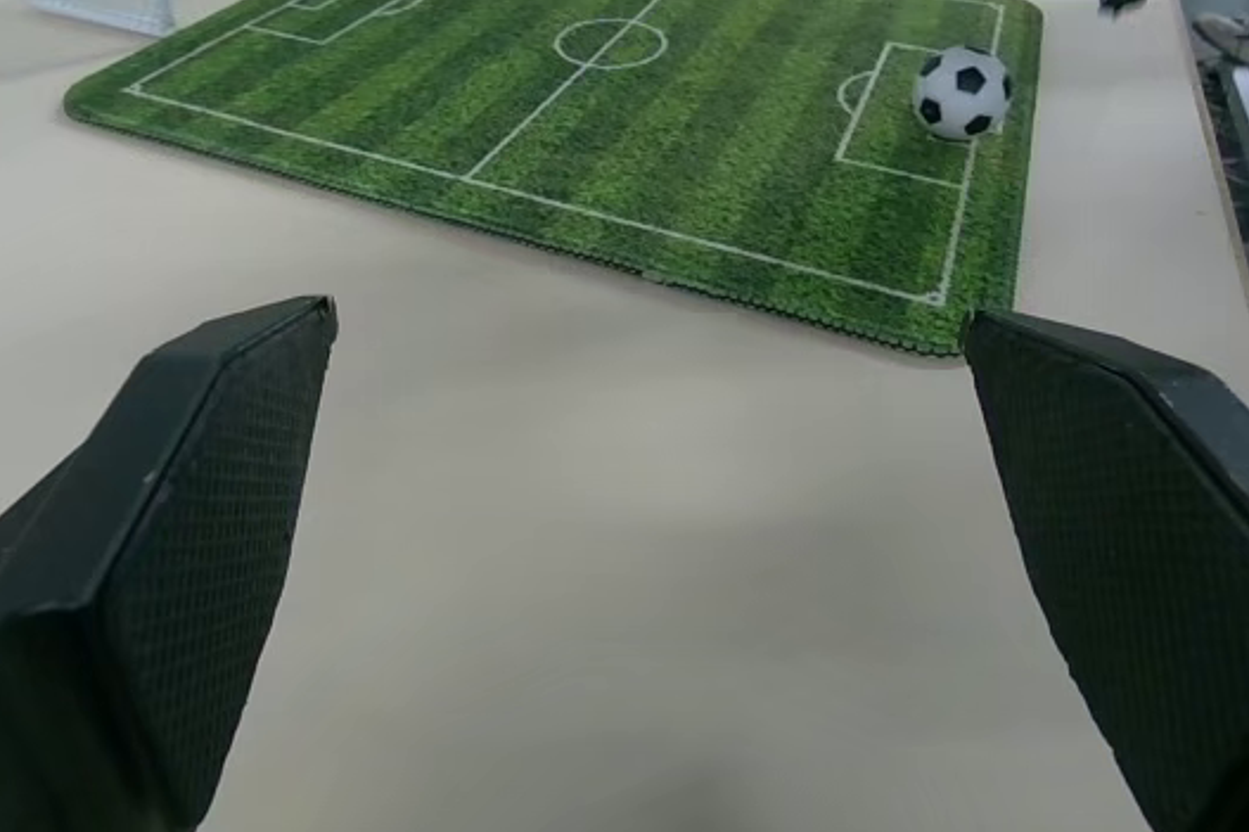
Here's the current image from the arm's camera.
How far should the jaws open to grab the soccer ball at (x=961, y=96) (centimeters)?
2.2 cm
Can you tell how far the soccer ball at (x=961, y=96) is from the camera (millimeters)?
227 mm
